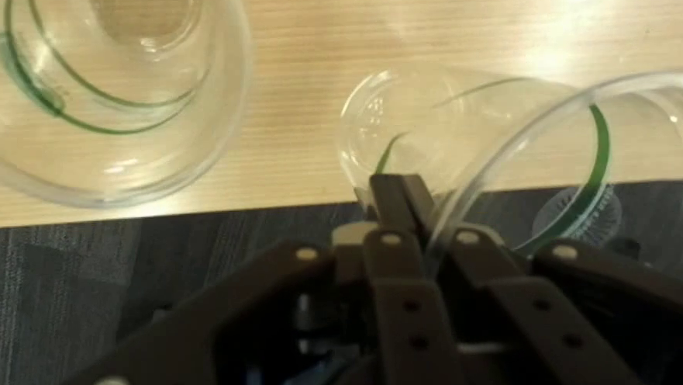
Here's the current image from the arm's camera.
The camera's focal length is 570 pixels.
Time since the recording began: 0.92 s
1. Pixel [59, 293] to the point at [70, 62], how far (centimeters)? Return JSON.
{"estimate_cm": 113}
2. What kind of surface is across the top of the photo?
It is a light-coloured wooden tabletop.
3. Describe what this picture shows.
A dark robotic gripper is at the edge of a light wooden table, with clear, green-striped cups around it.
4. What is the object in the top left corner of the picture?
It is a clear cup with a green line around it.
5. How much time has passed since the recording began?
0.92 s have passed since the recording began.
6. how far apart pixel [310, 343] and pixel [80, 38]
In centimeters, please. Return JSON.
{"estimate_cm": 22}
